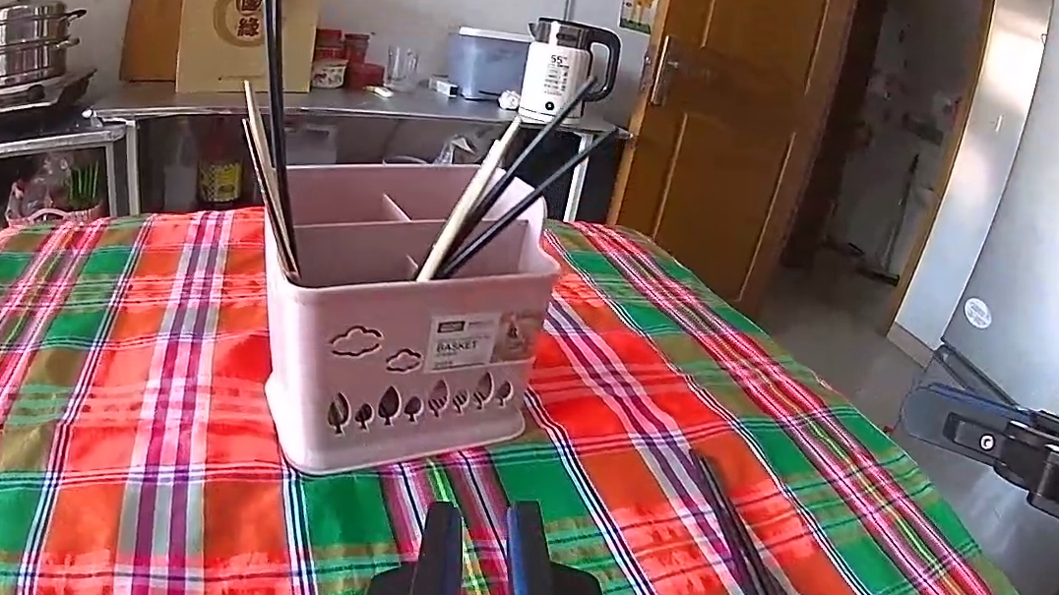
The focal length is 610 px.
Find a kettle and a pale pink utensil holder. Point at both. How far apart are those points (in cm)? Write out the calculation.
Kettle: at (559, 62), depth ≈ 120.6 cm
Pale pink utensil holder: at (390, 369), depth ≈ 30.3 cm
Offset across the image ≈ 69.2 cm
Depth offset = 120.6 − 30.3 = 90.3 cm
Straight-line distance = √(offset across the image² + depth offset²) = √(69.2² + 90.3²) = 113.8 cm
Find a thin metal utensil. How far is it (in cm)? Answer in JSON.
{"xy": [477, 245], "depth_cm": 28.0}
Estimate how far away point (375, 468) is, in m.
0.324
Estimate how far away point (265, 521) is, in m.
0.275
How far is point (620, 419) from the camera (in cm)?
39.1
